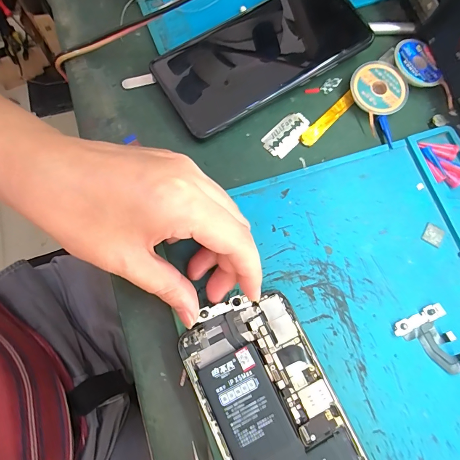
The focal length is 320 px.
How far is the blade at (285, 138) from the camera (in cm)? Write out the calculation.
Edges: (268, 152), (305, 116)
Real size: about 4.0 cm
Size in pixels = sqrt((305 - 268)^2 + (152 - 116)^2) = 52 px
Distance from the camera = focal length * real size / size in pixels = 320 * 4.0 / 52 = 24.6 cm
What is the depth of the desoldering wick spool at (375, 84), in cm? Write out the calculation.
Edges: (350, 88), (408, 88)
Real size: about 4.7 cm
Size in pixels = 408 - 350 = 58 px
Distance from the camera = focal length * real size / size in pixels = 320 * 4.7 / 58 = 25.9 cm
